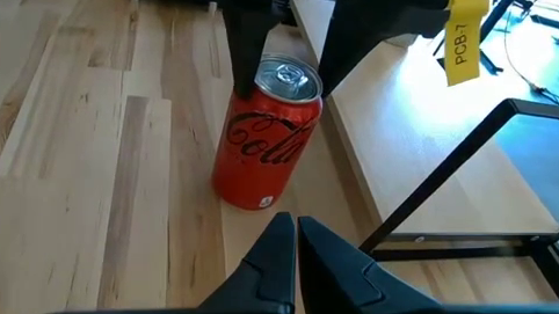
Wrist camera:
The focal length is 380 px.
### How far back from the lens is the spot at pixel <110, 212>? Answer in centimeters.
28.8

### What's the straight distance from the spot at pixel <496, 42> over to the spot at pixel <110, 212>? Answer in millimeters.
3680

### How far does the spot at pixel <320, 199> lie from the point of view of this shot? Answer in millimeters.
359

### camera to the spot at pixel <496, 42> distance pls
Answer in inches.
127.2

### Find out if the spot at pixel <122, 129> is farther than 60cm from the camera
No.

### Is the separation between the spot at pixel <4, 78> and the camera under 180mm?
No.

